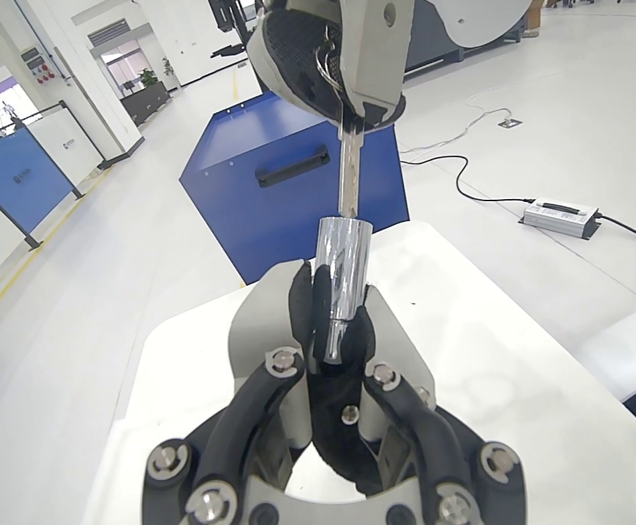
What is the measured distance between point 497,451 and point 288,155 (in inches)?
23.73

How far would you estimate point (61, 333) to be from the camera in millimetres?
1978

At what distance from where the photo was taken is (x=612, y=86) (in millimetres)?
2207

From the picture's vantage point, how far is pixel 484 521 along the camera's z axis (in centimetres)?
5.5

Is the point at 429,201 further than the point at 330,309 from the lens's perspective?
Yes

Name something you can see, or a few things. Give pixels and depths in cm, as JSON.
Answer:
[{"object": "lock", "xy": [338, 275], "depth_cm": 11.2}, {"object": "blue cabinet", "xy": [299, 184], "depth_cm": 63.7}]

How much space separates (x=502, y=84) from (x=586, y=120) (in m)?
1.16

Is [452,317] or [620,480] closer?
[620,480]

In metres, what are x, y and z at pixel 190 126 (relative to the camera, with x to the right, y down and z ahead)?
(-2.134, -2.277, 5.652)

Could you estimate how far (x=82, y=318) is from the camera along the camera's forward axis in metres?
2.03

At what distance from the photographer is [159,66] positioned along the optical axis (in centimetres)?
648.3

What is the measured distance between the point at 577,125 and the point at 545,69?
1342mm

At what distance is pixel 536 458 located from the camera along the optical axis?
268 millimetres

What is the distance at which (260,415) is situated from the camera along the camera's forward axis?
76mm

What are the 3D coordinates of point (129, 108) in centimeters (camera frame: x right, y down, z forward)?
(-370.7, -303.4, 662.0)

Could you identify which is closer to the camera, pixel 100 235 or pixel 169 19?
pixel 100 235

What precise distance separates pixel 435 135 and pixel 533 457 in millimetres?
2600

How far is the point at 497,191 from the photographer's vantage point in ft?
5.53
